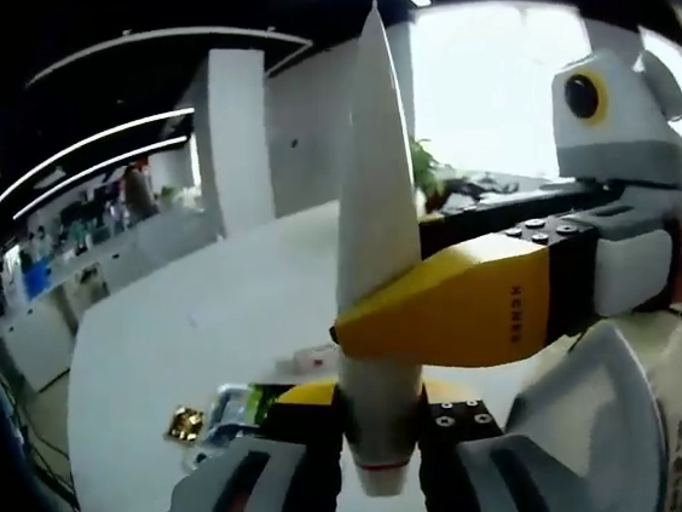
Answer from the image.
Question: farther from camera: the spot at x=227, y=234 or the spot at x=185, y=354?
Answer: The spot at x=227, y=234.

Question: how far away is the spot at x=423, y=407 from the camera in this shot
(in inches)
Answer: About 3.1 inches.

Question: Please report the distance between the lens and the spot at x=161, y=170. (in inches)
Answer: About 170.8 inches.

Question: Can you see whether the spot at x=254, y=301 or the spot at x=258, y=184 is farther from the camera?
Answer: The spot at x=258, y=184.

Question: How far apart, point to point, are the spot at x=185, y=354 and the spot at x=254, y=301? (in inches)
Answer: About 8.2 inches.

